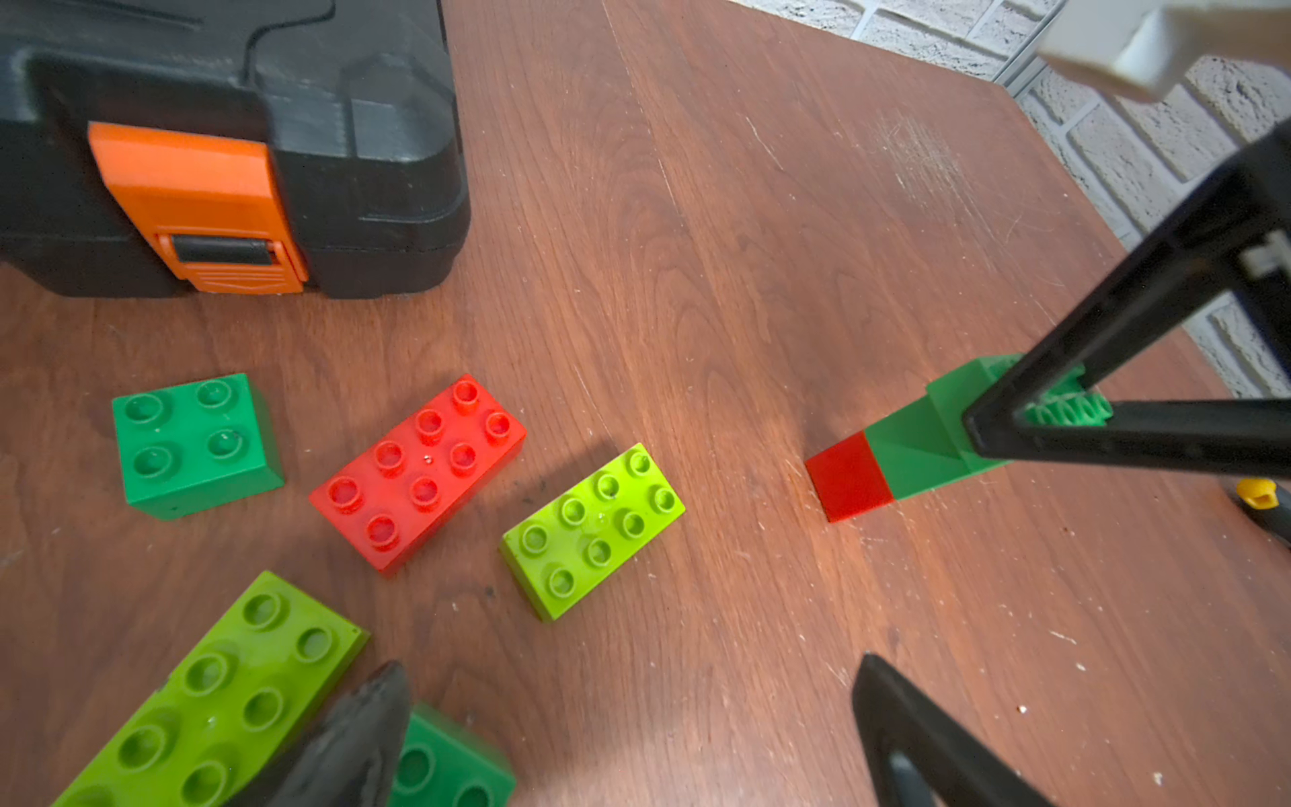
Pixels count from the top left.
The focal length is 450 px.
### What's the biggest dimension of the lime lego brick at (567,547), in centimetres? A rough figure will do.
6 cm

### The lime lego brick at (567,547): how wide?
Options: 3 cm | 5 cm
3 cm

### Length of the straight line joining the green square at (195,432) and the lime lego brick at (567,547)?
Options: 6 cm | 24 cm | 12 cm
12 cm

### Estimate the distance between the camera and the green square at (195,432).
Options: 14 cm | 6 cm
14 cm

